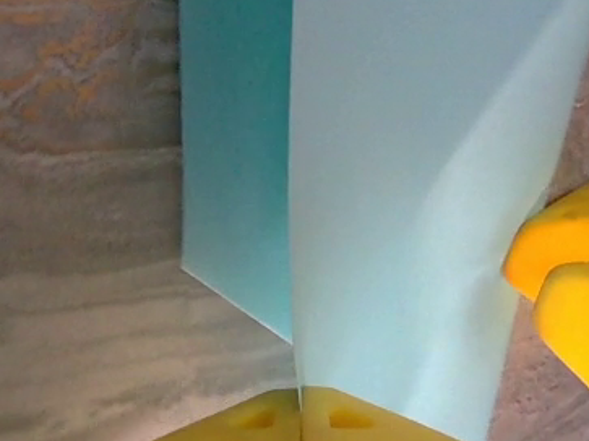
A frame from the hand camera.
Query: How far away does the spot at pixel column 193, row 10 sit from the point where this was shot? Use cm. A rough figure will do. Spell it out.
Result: seven centimetres
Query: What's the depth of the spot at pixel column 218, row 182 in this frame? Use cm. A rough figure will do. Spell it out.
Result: eight centimetres
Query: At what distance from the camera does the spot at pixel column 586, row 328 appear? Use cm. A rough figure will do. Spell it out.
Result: twelve centimetres
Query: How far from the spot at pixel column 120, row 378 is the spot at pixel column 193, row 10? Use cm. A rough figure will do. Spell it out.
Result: five centimetres
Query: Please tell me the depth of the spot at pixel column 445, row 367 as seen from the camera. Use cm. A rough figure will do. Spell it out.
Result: fourteen centimetres
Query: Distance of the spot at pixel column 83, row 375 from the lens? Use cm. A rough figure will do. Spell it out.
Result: nine centimetres
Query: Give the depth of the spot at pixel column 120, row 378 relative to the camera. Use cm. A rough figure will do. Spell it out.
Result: nine centimetres
